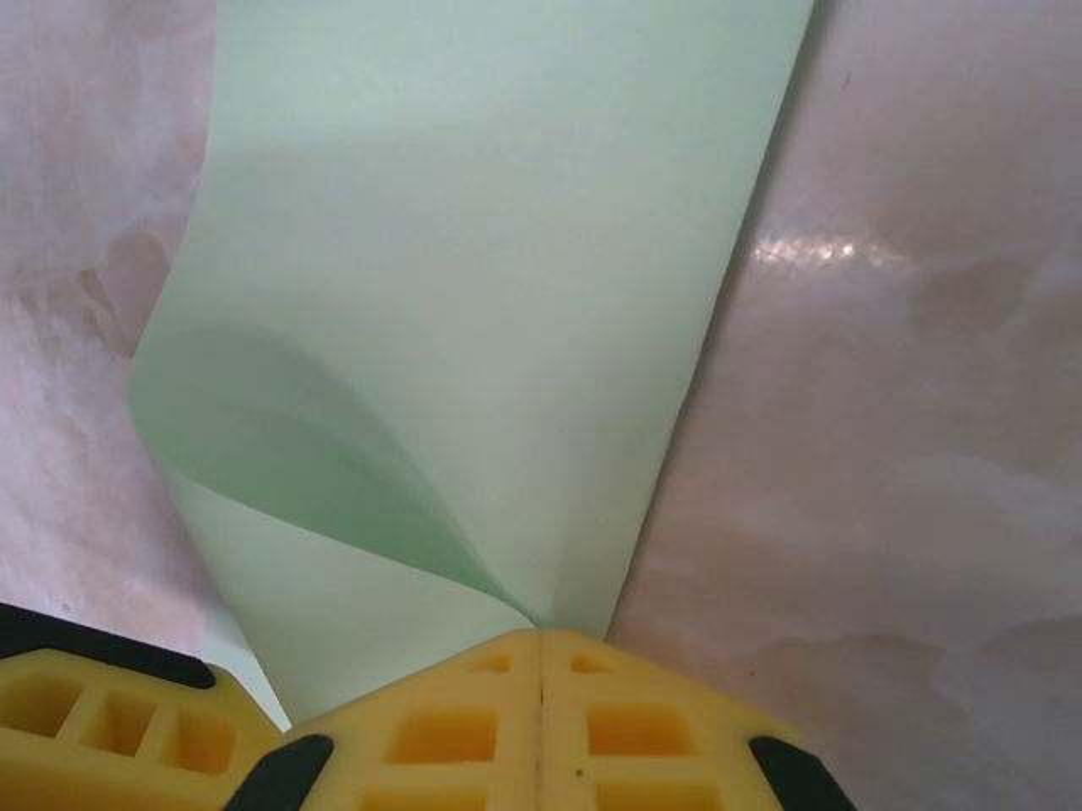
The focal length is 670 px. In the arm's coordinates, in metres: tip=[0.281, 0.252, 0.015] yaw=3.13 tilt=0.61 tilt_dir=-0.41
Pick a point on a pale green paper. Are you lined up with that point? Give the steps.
Pale green paper: at (418, 353)
Where the gripper would land if lowered vertically: (567, 644)
Error right in the picture ≈ -0.024 m
Error up in the picture ≈ 0.042 m
Picture right, in the arm's axes = (cos(yaw), sin(yaw)) = (cos(3.13), sin(3.13)) = (-1.000, 0.012)
Picture up, in the arm's axes = (-sin(yaw), cos(yaw)) = (-0.012, -1.000)
Move = error right * picture right + error up * picture up = -0.024 * (-1.000, 0.012) + 0.042 * (-0.012, -1.000) = (0.023, -0.042) m
New position = tip + move = (0.281, 0.252) + (0.023, -0.042) = (0.304, 0.210) m
Distance to move = sqrt(0.023^2 + (-0.042)^2) = 0.048 m
Lined up (within 0.02 m)? 0.048 >= 0.02, so no
